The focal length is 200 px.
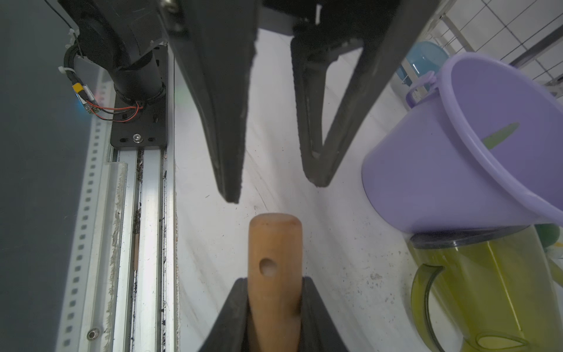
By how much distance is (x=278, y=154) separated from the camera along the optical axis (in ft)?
1.109

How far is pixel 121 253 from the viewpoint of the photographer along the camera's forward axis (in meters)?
0.233

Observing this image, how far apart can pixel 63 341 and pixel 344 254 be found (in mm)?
333

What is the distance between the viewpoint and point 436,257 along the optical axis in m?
0.258

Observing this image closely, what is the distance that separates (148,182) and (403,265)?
39.9 centimetres

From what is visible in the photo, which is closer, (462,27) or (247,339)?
(247,339)

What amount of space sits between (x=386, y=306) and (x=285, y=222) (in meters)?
0.300

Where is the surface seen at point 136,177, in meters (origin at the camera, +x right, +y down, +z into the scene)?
(-0.188, 0.001, 0.271)

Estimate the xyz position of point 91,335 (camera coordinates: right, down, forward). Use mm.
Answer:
(-184, 150, 199)

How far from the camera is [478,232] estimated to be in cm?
23.8

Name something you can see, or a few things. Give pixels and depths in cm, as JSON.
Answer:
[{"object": "pale green trowel", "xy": [274, 268], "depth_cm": 7.4}]

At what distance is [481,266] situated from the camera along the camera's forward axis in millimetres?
239

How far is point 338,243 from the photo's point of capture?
30.1cm

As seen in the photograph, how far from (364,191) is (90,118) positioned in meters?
0.445

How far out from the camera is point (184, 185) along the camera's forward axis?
11.05 inches

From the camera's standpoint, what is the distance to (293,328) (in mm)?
74

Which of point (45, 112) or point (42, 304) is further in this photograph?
point (45, 112)

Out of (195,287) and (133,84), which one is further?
(133,84)
